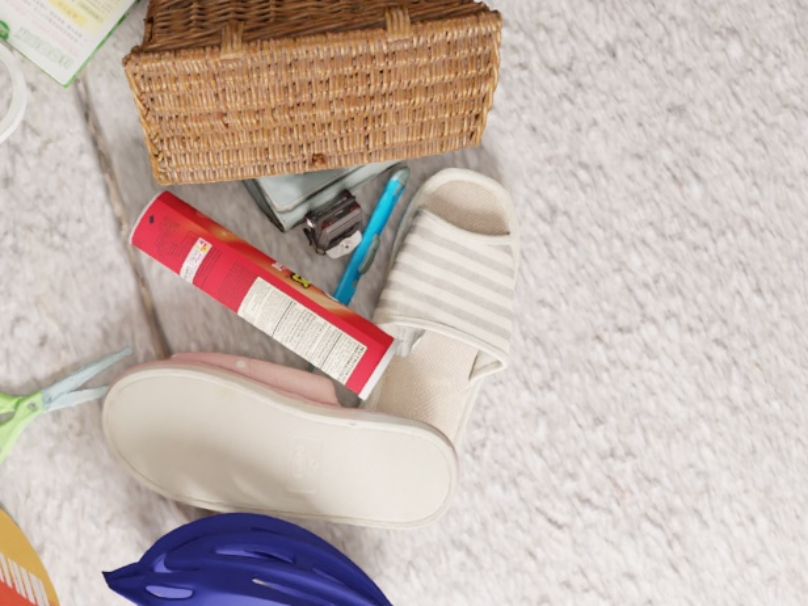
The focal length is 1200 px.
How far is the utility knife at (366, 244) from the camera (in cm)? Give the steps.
Edges: (405, 166), (340, 302)
Physical span parallel to the image plane: about 12.0 cm
Apparent span = sqrt((405 - 340)^2 + (302 - 166)^2) = 151 px
Distance = focal length * physical span / apparent span = 1200 * 12.0 / 151 = 95.4 cm
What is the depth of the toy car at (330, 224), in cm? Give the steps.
Edges: (308, 242), (362, 208)
Physical span parallel to the image plane: about 4.9 cm
Apparent span = sqrt((362 - 308)^2 + (242 - 208)^2) = 64 px
Distance = focal length * physical span / apparent span = 1200 * 4.9 / 64 = 91.9 cm
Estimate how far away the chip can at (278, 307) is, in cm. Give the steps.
Edges: (142, 211), (382, 371)
Physical span parallel to the image plane: about 21.7 cm
Apparent span = sqrt((382 - 142)^2 + (371 - 211)^2) = 288 px
Distance = focal length * physical span / apparent span = 1200 * 21.7 / 288 = 90.4 cm
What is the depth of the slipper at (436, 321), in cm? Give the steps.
Edges: (491, 178), (415, 421)
Physical span parallel to the image plane: about 20.0 cm
Apparent span = sqrt((491 - 415)^2 + (421 - 178)^2) = 255 px
Distance = focal length * physical span / apparent span = 1200 * 20.0 / 255 = 94.1 cm
